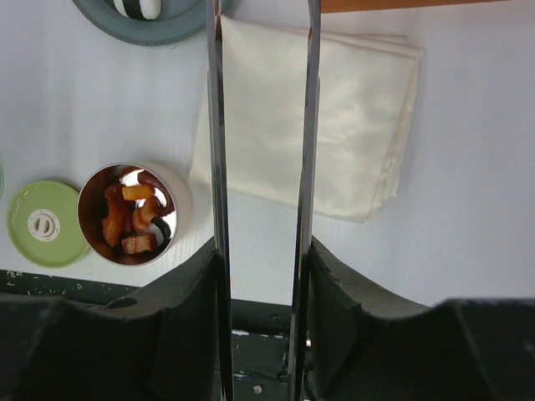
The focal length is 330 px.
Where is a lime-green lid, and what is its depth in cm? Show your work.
Location: (43, 230)
Endpoints: (36, 181), (53, 266)
Size in the image = √((53 - 36)² + (266 - 181)²) = 87 px
True size ≈ 11.2 cm
Distance from the camera = focal length · true size / size in the image = 330 · 11.2 / 87 = 42.5 cm
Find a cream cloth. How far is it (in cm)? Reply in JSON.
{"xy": [369, 73], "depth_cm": 35.1}
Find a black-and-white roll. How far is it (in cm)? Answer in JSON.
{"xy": [132, 12], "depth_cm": 35.6}
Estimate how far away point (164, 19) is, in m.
0.37
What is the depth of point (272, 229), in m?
0.41
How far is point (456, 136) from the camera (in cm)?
38.2
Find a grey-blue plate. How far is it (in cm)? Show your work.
Location: (182, 17)
Endpoints: (92, 22), (205, 22)
Size in the image = 205 - 92 = 113 px
True size ≈ 13.1 cm
Distance from the camera = focal length · true size / size in the image = 330 · 13.1 / 113 = 38.3 cm
